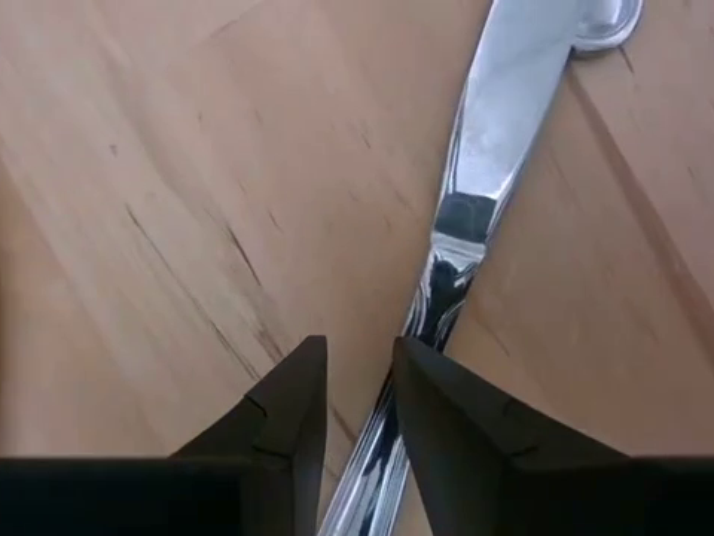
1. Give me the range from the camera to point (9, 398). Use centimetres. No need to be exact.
Roughly 12cm
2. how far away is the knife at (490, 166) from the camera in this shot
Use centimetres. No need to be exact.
Roughly 11cm
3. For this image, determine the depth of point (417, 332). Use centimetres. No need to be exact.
Roughly 11cm
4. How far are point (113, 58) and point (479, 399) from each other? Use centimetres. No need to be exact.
Roughly 12cm
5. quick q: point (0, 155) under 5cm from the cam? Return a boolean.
False
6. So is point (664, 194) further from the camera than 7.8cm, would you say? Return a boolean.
True
